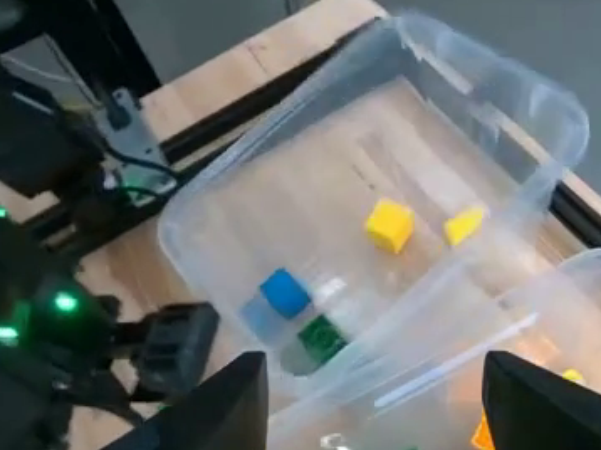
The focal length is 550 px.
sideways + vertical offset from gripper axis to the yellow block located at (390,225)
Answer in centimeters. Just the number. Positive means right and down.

4.2, 7.2

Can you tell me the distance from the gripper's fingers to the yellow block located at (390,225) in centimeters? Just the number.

39.2

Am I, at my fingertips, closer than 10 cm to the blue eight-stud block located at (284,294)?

no

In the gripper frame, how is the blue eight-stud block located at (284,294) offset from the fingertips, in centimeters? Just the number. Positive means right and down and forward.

-5.2, 12.1, 33.8

